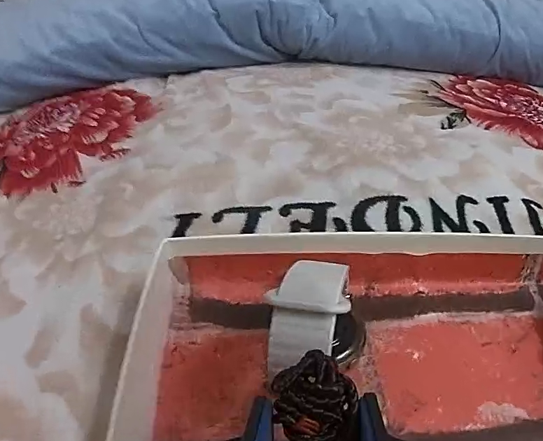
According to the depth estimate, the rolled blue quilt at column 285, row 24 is 528mm from the camera.
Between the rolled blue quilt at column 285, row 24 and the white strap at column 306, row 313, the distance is 483mm.
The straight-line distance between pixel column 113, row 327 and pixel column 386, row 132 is 288mm.
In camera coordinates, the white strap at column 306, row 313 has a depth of 141mm.
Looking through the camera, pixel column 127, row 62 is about 537mm away.
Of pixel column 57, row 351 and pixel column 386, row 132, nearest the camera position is pixel column 57, row 351.
